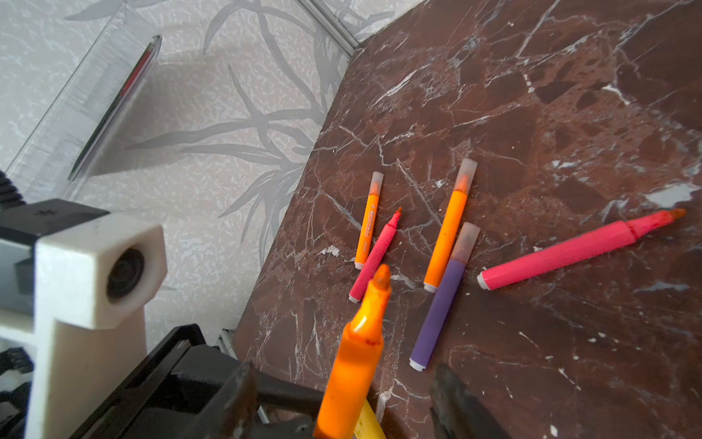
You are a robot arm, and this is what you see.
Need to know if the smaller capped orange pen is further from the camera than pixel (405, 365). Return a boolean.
true

